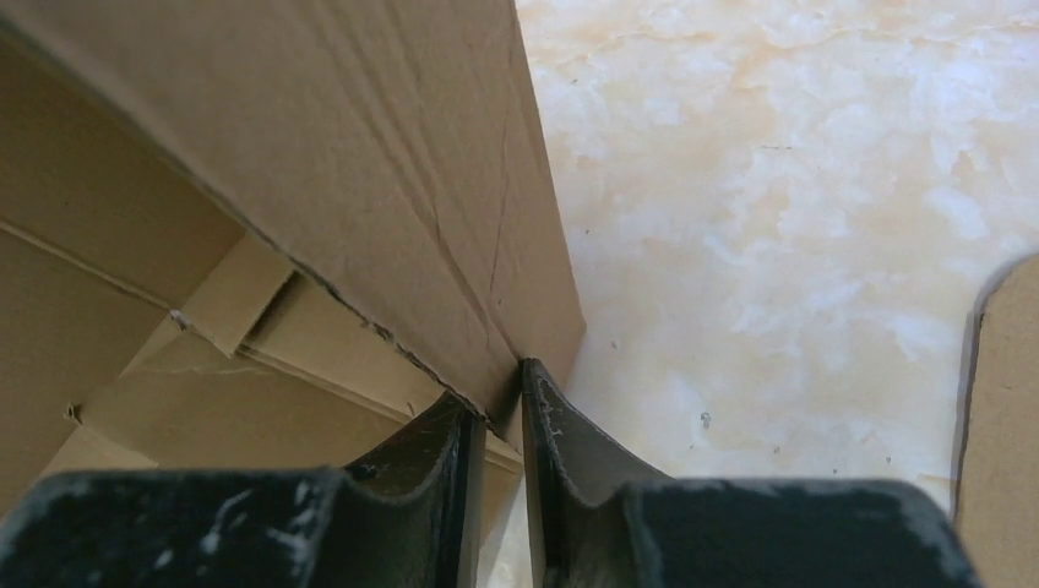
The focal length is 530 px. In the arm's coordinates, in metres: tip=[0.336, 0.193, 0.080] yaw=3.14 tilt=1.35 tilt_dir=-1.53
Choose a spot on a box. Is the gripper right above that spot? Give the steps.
Box: pixel (226, 184)
Spot straight below the gripper: (505, 370)
Error right in the picture ≈ -0.008 m
Error up in the picture ≈ -0.014 m (as if seen from straight overhead; perspective puts the point's pixel above the landing spot)
Picture right, in the arm's axes = (cos(yaw), sin(yaw)) = (cos(3.14), sin(3.14)) = (-1.000, 0.002)
Picture up, in the arm's axes = (-sin(yaw), cos(yaw)) = (-0.002, -1.000)
Move = error right × picture right + error up × picture up = -0.008 × (-1.000, 0.002) + (-0.014) × (-0.002, -1.000) = (0.008, 0.014) m
Goal = tip + move = (0.336, 0.193) + (0.008, 0.014) = (0.344, 0.207) m
Distance to move = √(0.008² + 0.014²) = 0.016 m
Lined up (within 0.02 m)? 0.016 < 0.02, so yes
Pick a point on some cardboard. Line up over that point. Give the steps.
Cardboard: pixel (997, 505)
Spot straight below the gripper: (505, 370)
Error right in the picture ≈ 0.147 m
Error up in the picture ≈ -0.032 m
Picture right, in the arm's axes = (cos(yaw), sin(yaw)) = (cos(3.14), sin(3.14)) = (-1.000, 0.002)
Picture up, in the arm's axes = (-sin(yaw), cos(yaw)) = (-0.002, -1.000)
Move = error right × picture right + error up × picture up = 0.147 × (-1.000, 0.002) + (-0.032) × (-0.002, -1.000) = (-0.147, 0.032) m
Goal = tip + move = (0.336, 0.193) + (-0.147, 0.032) = (0.189, 0.225) m
Distance to move = √((-0.147)² + 0.032²) = 0.150 m
Lined up before moving (within 0.02 m)? 0.150 ≥ 0.02, so no
